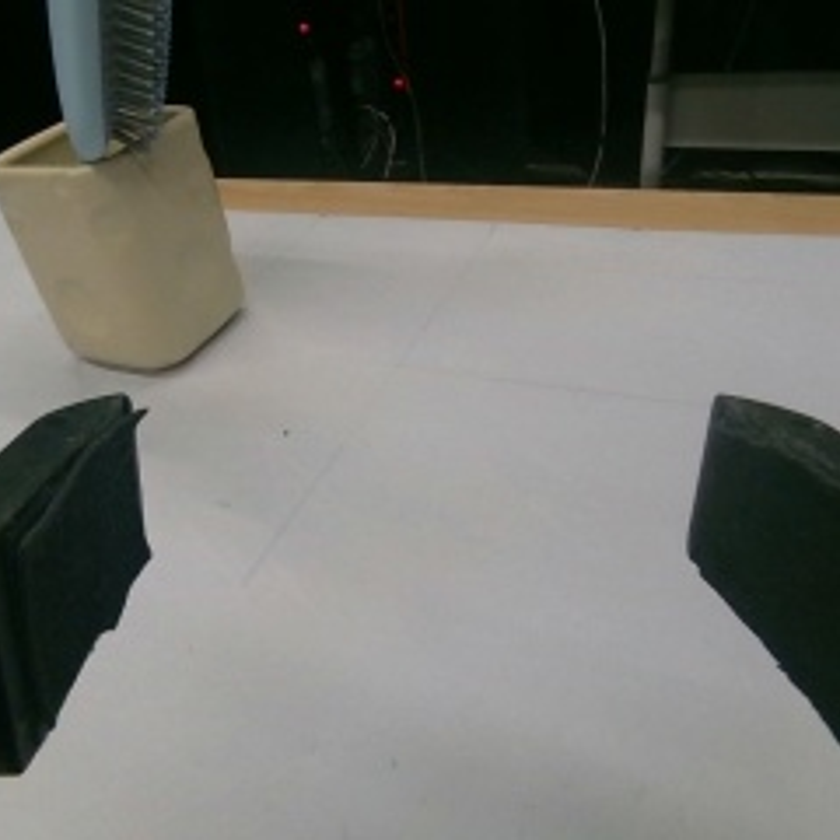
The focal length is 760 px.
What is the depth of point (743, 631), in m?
0.220
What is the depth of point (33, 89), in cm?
154.9
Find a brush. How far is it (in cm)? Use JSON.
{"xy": [117, 103], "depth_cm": 29.8}
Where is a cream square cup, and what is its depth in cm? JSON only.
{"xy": [117, 222], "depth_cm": 32.9}
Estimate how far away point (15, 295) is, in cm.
48.6
